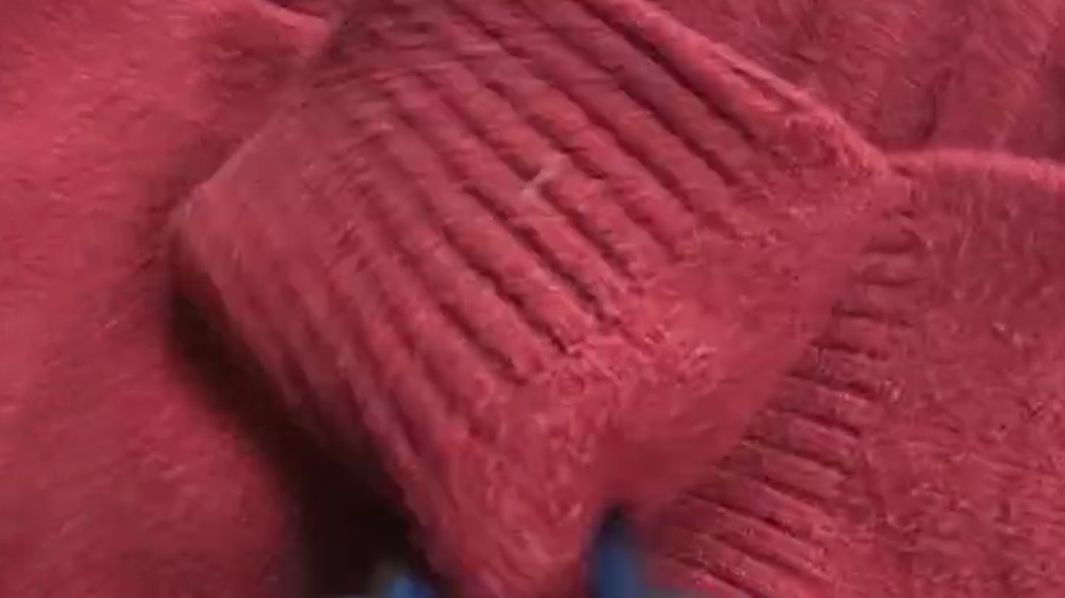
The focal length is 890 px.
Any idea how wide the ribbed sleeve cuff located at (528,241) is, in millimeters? 82mm.
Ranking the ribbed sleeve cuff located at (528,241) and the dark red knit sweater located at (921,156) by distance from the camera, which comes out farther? The dark red knit sweater.
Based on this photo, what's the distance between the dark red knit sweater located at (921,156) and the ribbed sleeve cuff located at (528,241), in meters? 0.07m.
